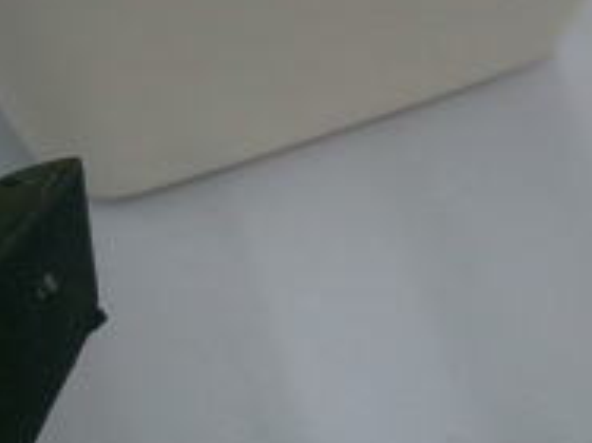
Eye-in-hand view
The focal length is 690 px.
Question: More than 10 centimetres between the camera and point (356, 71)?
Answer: Yes

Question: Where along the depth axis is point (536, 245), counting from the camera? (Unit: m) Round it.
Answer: Looks like 0.28 metres.

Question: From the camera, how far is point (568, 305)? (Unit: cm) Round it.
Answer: Its depth is about 27 centimetres.

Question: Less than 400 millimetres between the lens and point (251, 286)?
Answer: Yes

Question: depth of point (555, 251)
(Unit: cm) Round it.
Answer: The camera is 28 centimetres from point (555, 251).

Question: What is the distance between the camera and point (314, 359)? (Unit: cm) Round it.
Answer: Approximately 26 centimetres.

